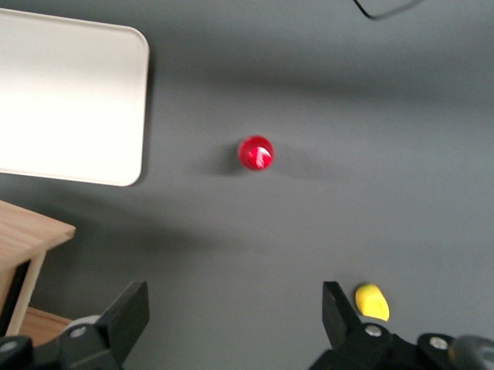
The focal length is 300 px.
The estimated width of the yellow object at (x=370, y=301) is 0.052 m.
